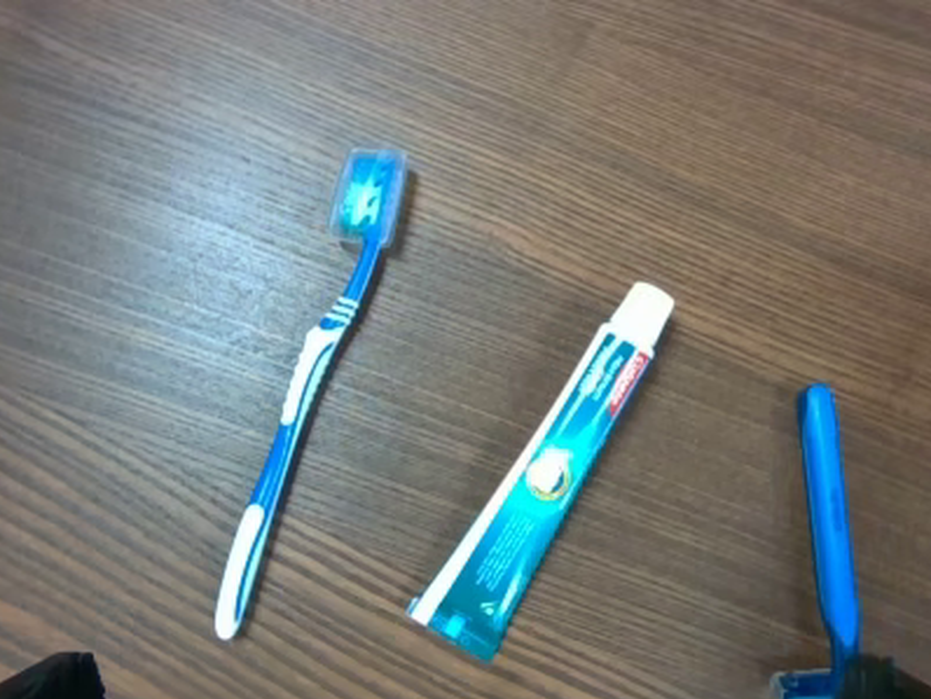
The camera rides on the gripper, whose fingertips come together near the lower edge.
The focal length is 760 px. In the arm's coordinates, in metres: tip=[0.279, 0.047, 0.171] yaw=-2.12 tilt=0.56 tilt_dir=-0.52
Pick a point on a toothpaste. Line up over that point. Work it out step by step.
Toothpaste: at (466, 604)
Where the gripper would land: (477, 569)
Gap right in the picture ≈ -0.004 m
Gap up in the picture ≈ -0.012 m
Picture right, in the arm's axes = (cos(yaw), sin(yaw)) = (cos(-2.12), sin(-2.12)) = (-0.522, -0.853)
Picture up, in the arm's axes = (-sin(yaw), cos(yaw)) = (0.853, -0.522)
Move = gap right × picture right + gap up × picture up = -0.004 × (-0.522, -0.853) + (-0.012) × (0.853, -0.522) = (-0.008, 0.010) m
Goal = tip + move = (0.279, 0.047) + (-0.008, 0.010) = (0.271, 0.057) m
Length of the move = √((-0.008)² + 0.010²) = 0.013 m
Already lined up (within 0.02 m)? 0.013 < 0.02, so yes
